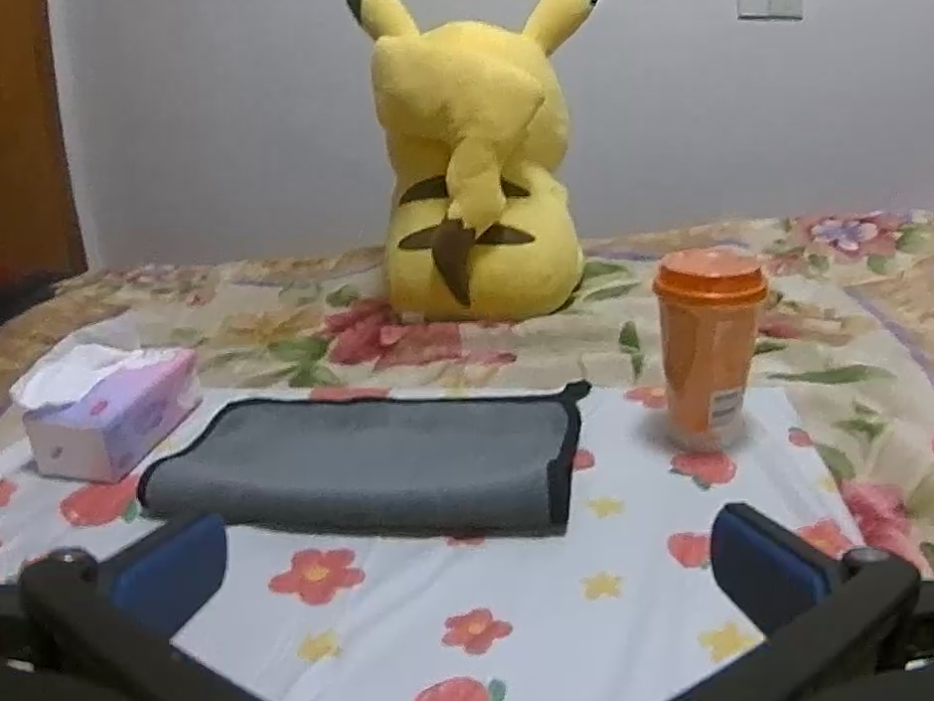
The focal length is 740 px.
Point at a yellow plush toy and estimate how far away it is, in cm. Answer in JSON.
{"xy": [471, 109], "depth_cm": 76.2}
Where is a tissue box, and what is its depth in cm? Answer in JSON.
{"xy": [96, 438], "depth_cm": 51.0}
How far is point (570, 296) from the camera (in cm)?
92.8
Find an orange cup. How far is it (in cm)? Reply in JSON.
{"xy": [708, 289], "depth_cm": 47.4}
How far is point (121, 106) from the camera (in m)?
1.86
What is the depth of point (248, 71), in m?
1.79
